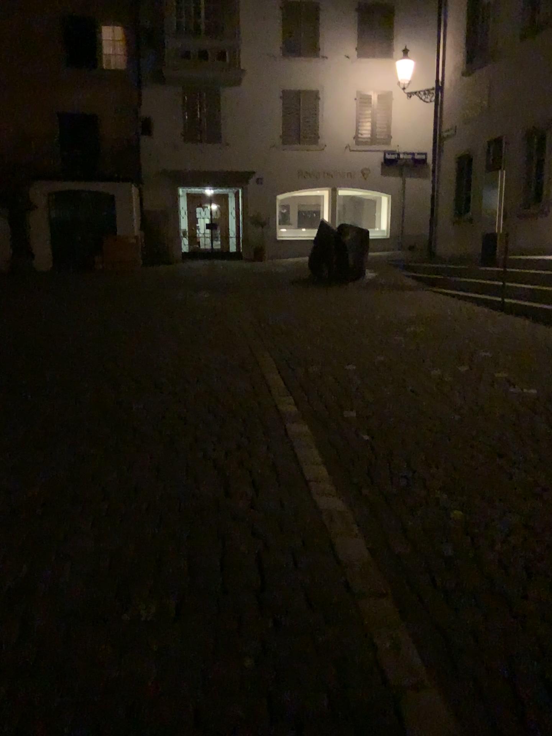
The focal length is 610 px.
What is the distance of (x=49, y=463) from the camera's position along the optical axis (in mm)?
3256

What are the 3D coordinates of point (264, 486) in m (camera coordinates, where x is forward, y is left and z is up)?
(3.08, 0.05, -0.64)

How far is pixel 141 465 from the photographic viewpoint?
10.7 feet

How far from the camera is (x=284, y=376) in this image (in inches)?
196

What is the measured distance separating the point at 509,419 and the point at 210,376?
2.30 meters

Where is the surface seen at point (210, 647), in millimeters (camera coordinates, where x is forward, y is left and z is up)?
(1933, 206, -909)

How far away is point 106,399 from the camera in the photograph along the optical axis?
14.4 feet

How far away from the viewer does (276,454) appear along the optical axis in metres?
3.48

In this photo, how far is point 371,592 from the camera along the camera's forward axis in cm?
224

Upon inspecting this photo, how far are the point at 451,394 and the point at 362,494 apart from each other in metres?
1.77

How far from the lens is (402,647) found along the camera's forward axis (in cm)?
193

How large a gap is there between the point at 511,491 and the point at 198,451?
168 cm

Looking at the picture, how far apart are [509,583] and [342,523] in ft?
2.38

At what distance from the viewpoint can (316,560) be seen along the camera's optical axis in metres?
2.41

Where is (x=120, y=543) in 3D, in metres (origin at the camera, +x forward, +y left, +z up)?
(2.49, 0.63, -0.75)

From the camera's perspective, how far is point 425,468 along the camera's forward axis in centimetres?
327
